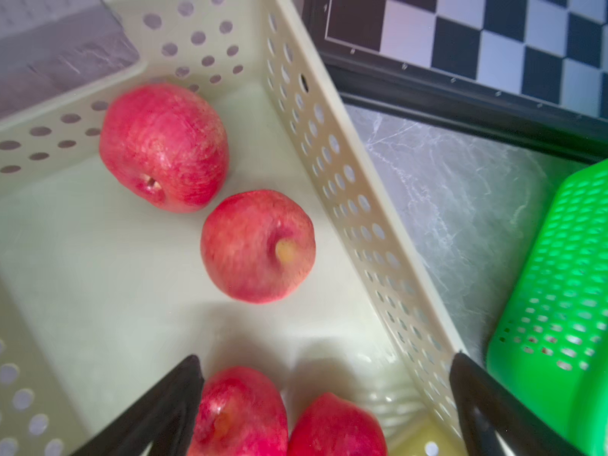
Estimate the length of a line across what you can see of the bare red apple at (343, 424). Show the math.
True size ≈ 4.8 cm
Edges: (296, 424), (378, 424)
Apparent size = 378 − 296 = 82 px
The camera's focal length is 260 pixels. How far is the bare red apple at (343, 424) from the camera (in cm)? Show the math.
Depth = focal length × true size / apparent size = 260 × 4.8 / 82 = 15.2 cm
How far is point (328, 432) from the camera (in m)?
0.139
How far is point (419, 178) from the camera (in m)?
0.205
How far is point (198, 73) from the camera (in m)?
0.147
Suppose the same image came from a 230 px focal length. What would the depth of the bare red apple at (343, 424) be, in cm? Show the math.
Depth = focal length × true size / apparent size = 230 × 4.8 / 82 = 13.5 cm
